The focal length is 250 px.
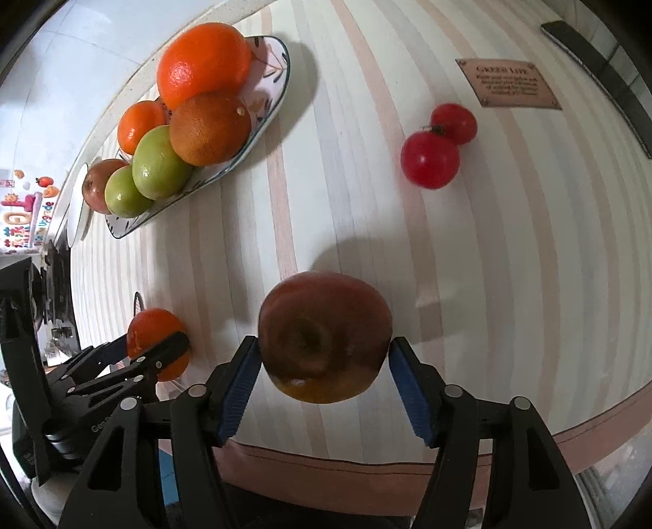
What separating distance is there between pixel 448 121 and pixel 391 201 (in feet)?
0.191

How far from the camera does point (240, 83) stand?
0.472ft

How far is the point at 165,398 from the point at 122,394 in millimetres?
177

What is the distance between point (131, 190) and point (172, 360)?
0.144 m

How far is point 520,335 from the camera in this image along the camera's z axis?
111mm

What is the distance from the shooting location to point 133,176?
14.9 cm

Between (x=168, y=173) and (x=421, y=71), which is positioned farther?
(x=168, y=173)

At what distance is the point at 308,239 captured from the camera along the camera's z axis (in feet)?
0.508

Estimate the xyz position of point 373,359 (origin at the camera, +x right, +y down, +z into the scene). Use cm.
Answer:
(2.0, 3.4, 9.8)

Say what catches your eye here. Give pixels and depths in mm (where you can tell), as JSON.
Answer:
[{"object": "black strip", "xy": [602, 68]}, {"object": "brown label", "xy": [507, 84]}, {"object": "dark red-brown apple", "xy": [324, 335], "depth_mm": 92}]

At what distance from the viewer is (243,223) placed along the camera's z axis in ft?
0.565

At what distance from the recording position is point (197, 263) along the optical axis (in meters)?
0.191

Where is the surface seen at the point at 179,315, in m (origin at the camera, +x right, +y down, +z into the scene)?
(-0.131, 0.035, 0.202)

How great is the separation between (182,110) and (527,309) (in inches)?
9.52

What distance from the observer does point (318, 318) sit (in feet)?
0.311

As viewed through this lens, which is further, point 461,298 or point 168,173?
point 168,173

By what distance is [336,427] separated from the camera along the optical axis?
15.2cm

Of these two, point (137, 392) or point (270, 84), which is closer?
point (137, 392)
